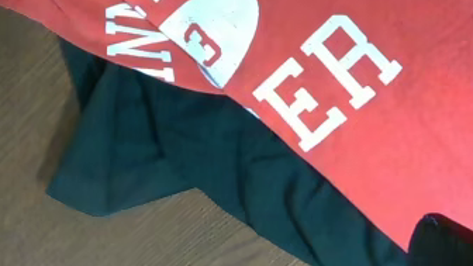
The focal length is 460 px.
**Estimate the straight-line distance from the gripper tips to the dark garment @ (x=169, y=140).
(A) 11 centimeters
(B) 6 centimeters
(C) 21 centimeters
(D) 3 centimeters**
C

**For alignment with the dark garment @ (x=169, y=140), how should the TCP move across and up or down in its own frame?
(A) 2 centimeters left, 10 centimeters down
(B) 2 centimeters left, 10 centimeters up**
A

